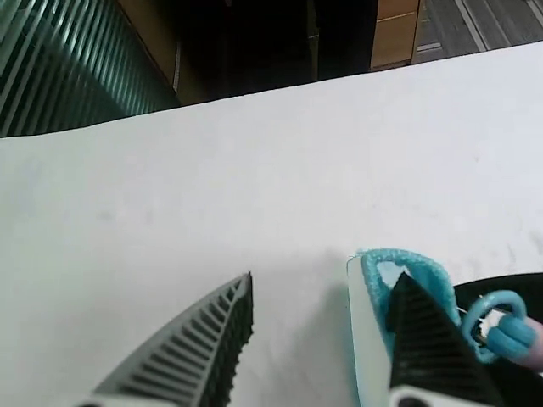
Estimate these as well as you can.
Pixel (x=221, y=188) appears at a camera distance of 40 centimeters.
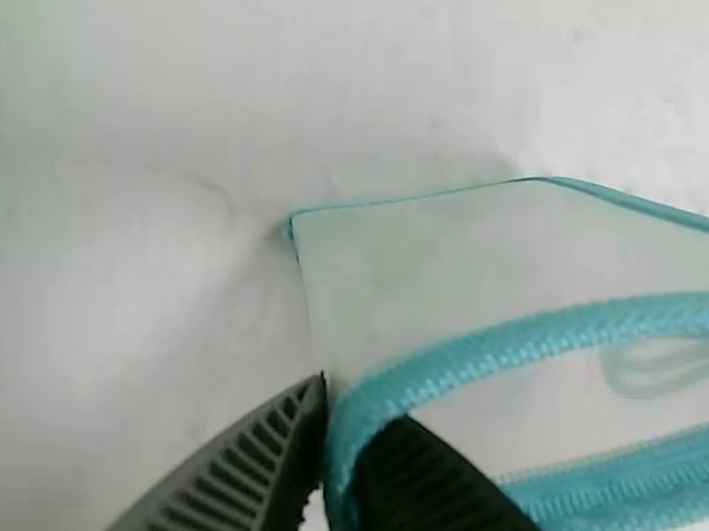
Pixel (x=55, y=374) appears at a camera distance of 30 centimeters.
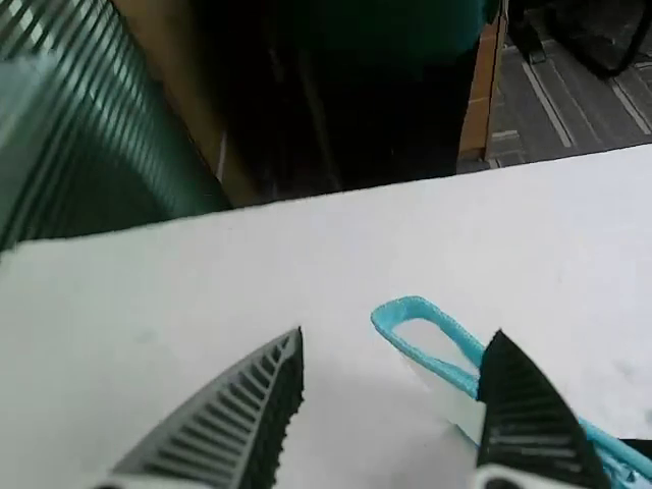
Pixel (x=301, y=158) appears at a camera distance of 179 centimeters.
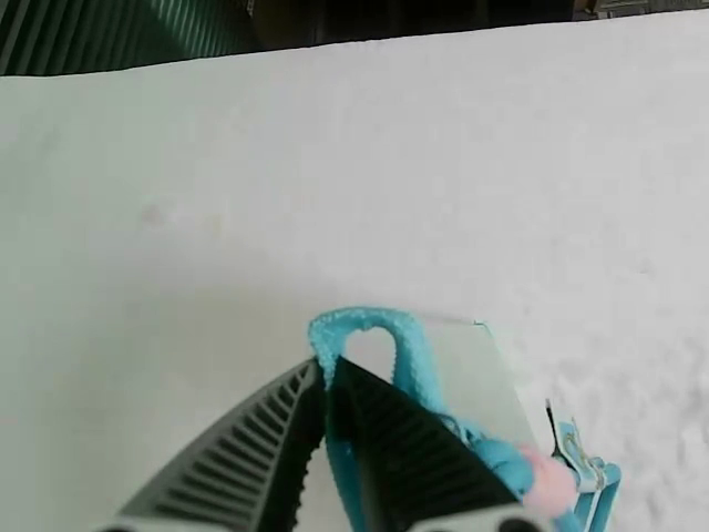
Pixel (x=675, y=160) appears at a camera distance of 29 centimeters.
